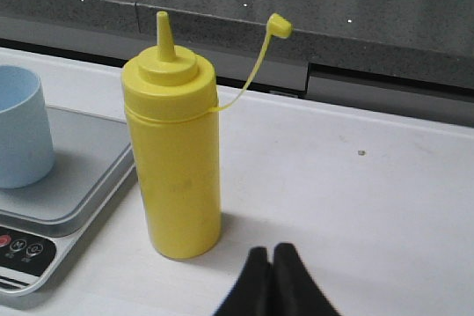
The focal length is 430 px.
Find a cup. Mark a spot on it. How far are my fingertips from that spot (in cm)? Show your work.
Where the fingertips would meet: pixel (282, 279), depth ≈ 11.7 cm
Cup: pixel (23, 146), depth ≈ 34.0 cm
Ahead = object depth - fingertip depth = 34.0 - 11.7 = 22.3 cm
Right of the fingertips ≈ -19.6 cm
Down from the fingertips ≈ -4.3 cm
Total distance = √(ahead² + right² + down²) = √(22.3² + (-19.6)² + (-4.3)²) = 30.0 cm
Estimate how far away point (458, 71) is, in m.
0.491
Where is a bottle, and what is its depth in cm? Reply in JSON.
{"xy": [170, 89], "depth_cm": 26.0}
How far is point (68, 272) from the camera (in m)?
0.348
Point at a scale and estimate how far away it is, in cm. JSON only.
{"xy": [40, 218], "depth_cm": 34.6}
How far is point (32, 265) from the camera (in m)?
0.330
